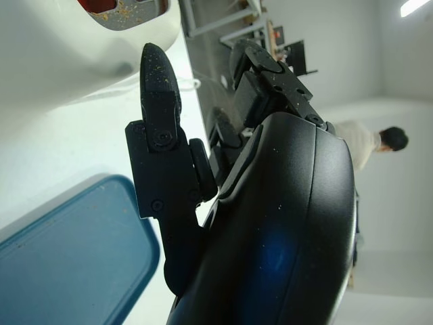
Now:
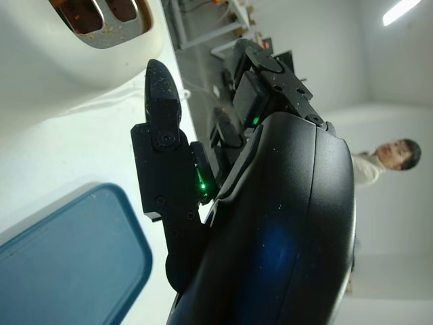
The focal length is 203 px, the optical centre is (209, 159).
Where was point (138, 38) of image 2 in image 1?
[154, 21]
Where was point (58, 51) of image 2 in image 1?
[69, 31]
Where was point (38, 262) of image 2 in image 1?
[46, 254]
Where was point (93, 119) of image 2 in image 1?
[102, 108]
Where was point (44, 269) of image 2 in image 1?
[53, 262]
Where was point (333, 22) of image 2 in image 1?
[348, 12]
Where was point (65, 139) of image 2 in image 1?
[74, 129]
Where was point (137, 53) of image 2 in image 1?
[154, 37]
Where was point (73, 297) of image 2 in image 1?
[81, 289]
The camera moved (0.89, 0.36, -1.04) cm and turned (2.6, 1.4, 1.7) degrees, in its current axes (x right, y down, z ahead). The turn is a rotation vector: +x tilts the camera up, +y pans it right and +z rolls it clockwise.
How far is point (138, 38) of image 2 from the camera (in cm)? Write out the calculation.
Match in image 1: (154, 21)
Lens distortion: small
With the camera's turn undone = (154, 21) rotated by (-2.6, -1.4, -1.7) degrees = (146, 35)
Disparity in x = 146 - 138 = 8 px, too small to triangulate
Estimated depth ≈ 12.8 cm
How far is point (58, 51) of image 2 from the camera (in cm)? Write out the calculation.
Match in image 1: (69, 31)
Lens distortion: small
With the camera's turn undone = (69, 31) rotated by (-2.6, -1.4, -1.7) degrees = (62, 46)
Disparity in y = 46 - 51 = -5 px, too small to triangulate
Estimated depth ≈ 8.0 cm
